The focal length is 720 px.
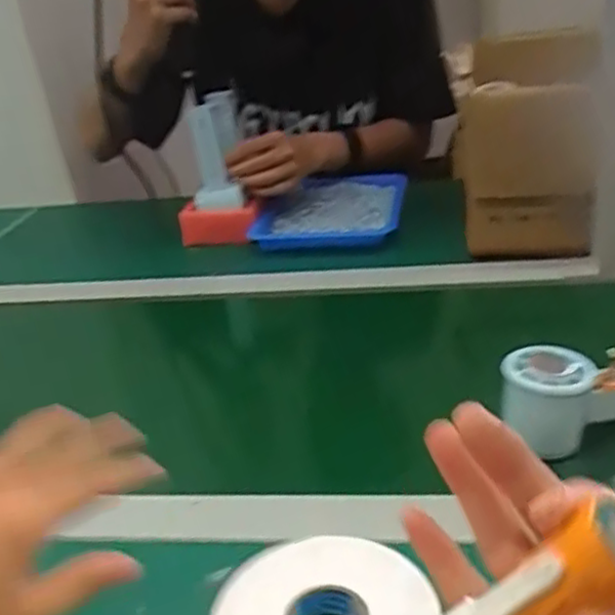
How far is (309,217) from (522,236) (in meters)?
0.280

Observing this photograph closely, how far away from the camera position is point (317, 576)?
38.8cm

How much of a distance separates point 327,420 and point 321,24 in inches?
24.25

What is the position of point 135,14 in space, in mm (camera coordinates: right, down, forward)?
(-196, -335, 832)

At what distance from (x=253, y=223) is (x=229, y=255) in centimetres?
4.9

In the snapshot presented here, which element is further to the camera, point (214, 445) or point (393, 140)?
point (214, 445)

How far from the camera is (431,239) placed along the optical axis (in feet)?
2.634

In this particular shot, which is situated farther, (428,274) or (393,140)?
(393,140)

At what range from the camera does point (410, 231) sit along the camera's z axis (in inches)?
31.91

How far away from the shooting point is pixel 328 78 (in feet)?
3.449

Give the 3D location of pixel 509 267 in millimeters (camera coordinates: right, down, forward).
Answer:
(207, -42, 730)

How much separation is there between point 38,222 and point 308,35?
0.479 m

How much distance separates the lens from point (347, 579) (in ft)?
1.261

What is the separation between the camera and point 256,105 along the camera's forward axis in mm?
1087

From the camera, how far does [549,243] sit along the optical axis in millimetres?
778

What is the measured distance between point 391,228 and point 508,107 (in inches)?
7.65

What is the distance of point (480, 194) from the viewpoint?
2.416 feet

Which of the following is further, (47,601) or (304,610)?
(304,610)

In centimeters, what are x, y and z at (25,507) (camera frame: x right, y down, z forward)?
(-12.4, 8.8, 32.1)

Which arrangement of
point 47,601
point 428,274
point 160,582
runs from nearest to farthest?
point 47,601 → point 160,582 → point 428,274

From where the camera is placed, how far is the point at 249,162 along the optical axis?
0.854 meters

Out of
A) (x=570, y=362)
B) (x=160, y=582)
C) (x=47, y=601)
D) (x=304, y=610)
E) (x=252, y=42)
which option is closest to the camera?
(x=47, y=601)

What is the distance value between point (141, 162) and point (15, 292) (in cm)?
37.6
